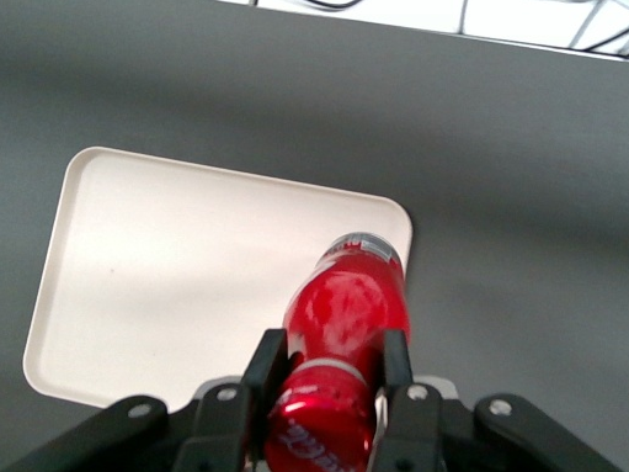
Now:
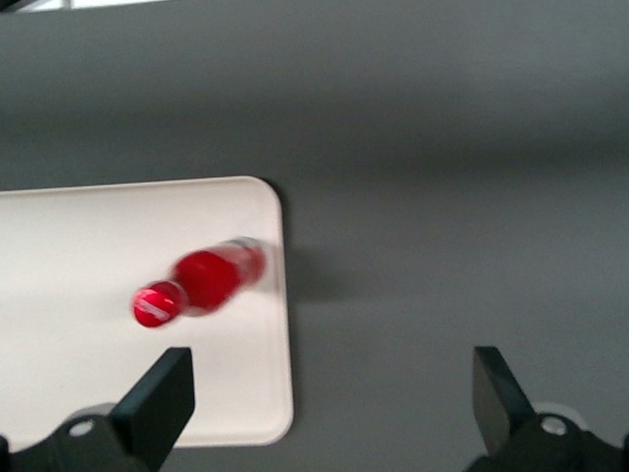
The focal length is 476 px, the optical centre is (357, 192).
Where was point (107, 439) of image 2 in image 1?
on the gripper
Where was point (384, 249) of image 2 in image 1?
[500, 300]
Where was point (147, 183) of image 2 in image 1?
[288, 181]
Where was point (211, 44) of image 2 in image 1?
[380, 69]
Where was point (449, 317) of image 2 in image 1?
[549, 383]
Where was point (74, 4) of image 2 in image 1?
[259, 3]
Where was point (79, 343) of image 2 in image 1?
[183, 316]
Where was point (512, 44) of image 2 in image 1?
out of view
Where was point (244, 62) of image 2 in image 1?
[407, 92]
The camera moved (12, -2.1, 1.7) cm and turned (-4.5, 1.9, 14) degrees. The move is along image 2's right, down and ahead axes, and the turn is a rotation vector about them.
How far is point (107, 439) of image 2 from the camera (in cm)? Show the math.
Same point in image 1: it moves with the camera, so can't triangulate
Estimated depth ~ 9.8 cm
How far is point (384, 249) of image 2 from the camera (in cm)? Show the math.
Same point in image 1: (500, 300)
Lens distortion: small
Corrected for the turn = (500, 300) rotated by (4.5, -1.9, -14) degrees = (498, 226)
Parallax in x = 498 - 384 = 114 px
Pixels from centre = 498 - 357 = 141 px
Depth = (focal length * move right - pixels from centre * move ahead) / parallax = (476 * 12 - 141 * 1.7) / 114 = (5712 - 239.7) / 114 = 5472.3 / 114 = 48.0 cm
